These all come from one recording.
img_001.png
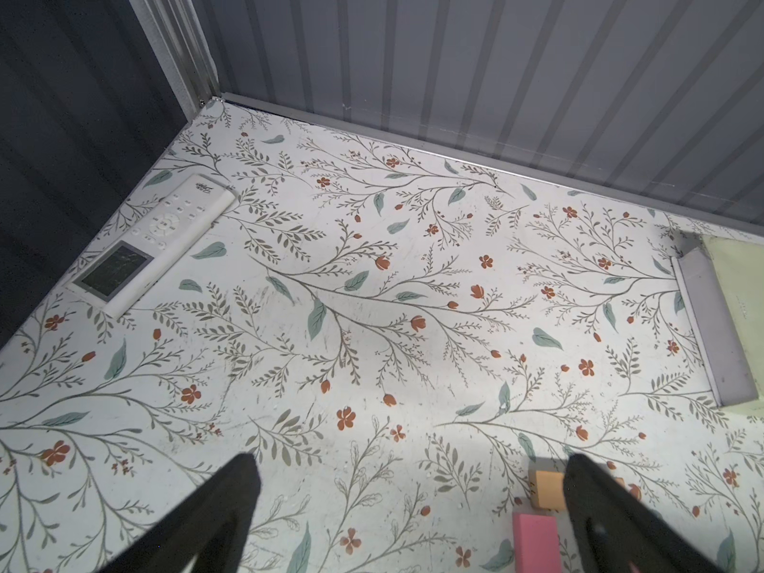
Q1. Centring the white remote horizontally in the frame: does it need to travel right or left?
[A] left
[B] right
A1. [B] right

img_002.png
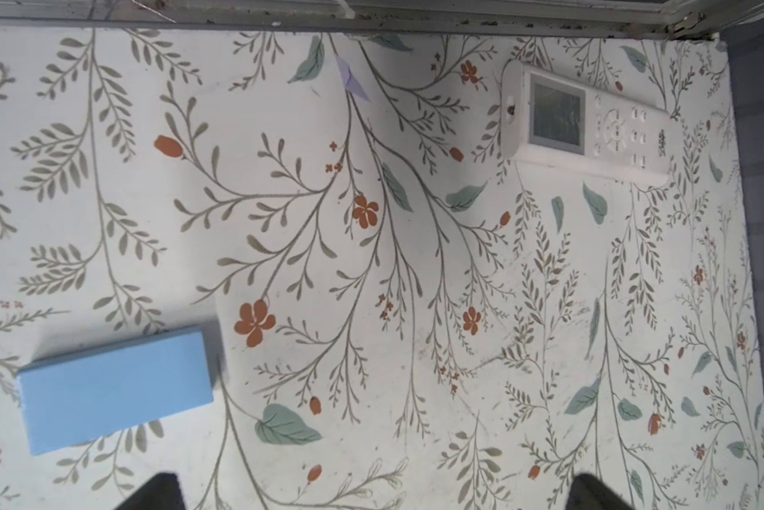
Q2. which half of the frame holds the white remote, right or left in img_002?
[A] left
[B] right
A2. [B] right

